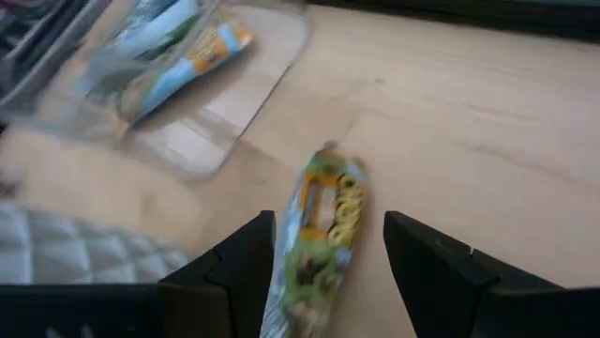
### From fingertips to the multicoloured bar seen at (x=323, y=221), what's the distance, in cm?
3.1 cm

